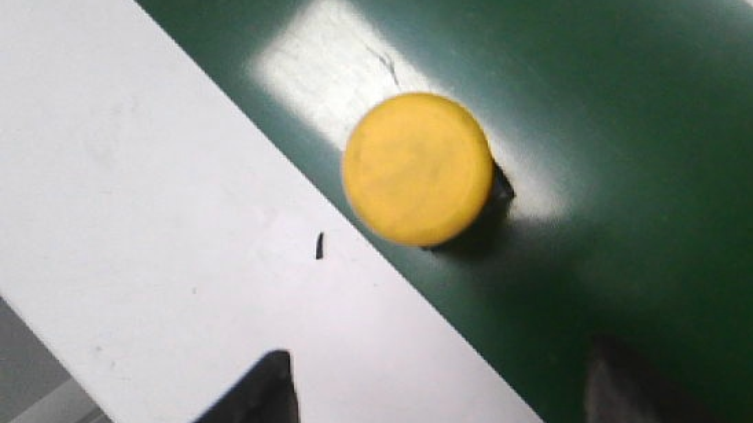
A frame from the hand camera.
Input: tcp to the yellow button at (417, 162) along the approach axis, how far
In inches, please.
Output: 0.6 in.
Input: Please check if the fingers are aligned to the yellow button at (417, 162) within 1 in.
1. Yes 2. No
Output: 2
